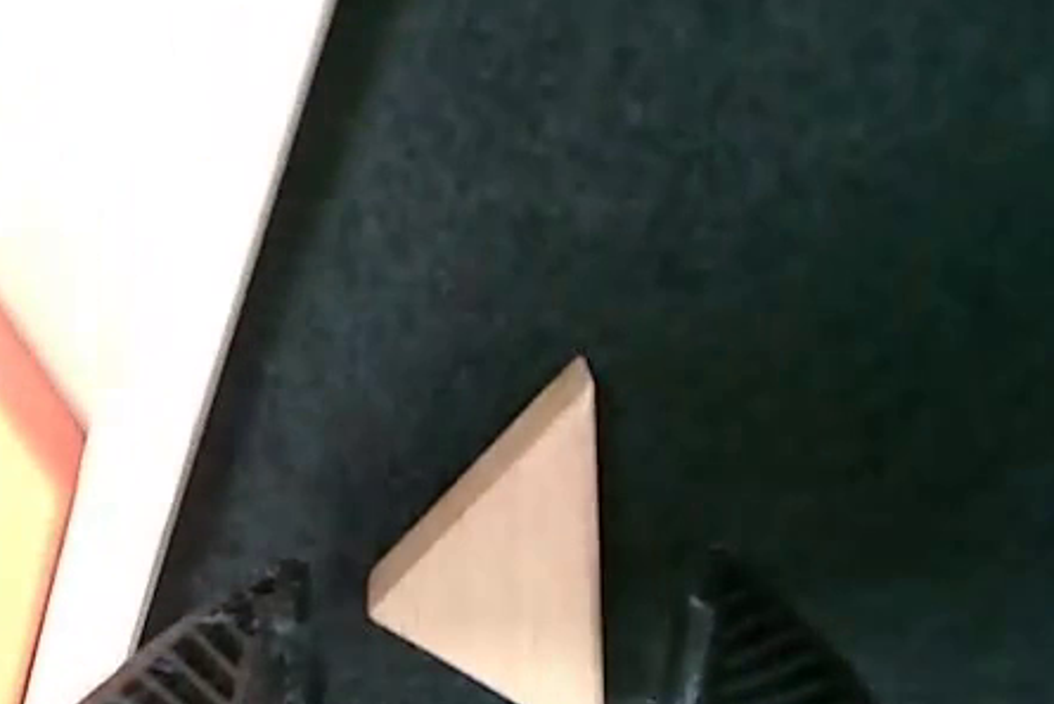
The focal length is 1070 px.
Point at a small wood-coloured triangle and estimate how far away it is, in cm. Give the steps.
Location: (512, 562)
Edge pixels: (381, 560), (601, 554)
Size in pixels = sqrt((601 - 381)^2 + (560 - 554)^2) = 220 px
Physical size: about 2.6 cm
Distance from the camera = focal length * physical size / size in pixels = 1070 * 2.6 / 220 = 12.6 cm
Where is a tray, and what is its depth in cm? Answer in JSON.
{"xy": [119, 88], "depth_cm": 10.0}
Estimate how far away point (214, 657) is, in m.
0.110
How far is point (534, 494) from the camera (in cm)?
11.9
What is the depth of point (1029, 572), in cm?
12.4
